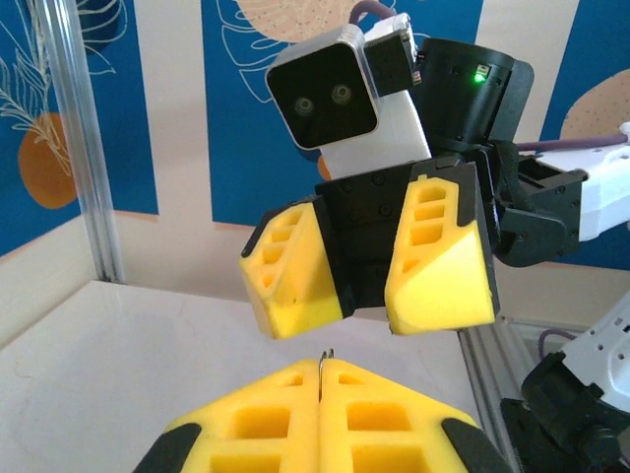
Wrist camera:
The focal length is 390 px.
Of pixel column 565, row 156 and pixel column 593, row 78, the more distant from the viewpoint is pixel column 593, row 78.
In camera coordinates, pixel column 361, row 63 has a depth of 6.1 in.
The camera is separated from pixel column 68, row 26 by 24.4 in.
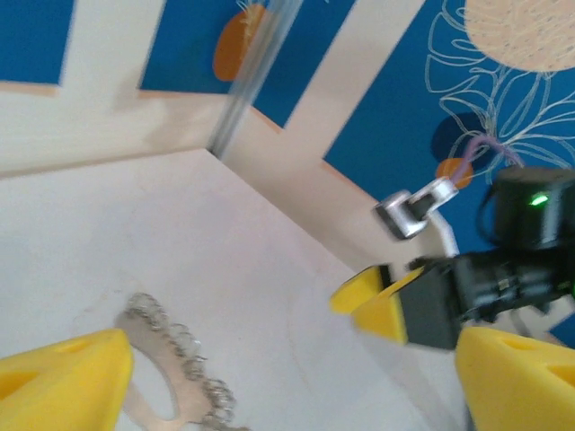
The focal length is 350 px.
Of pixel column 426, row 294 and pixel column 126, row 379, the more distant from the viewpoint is pixel column 426, row 294.
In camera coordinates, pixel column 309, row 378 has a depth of 18.0 in.
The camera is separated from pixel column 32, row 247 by 16.0 in.
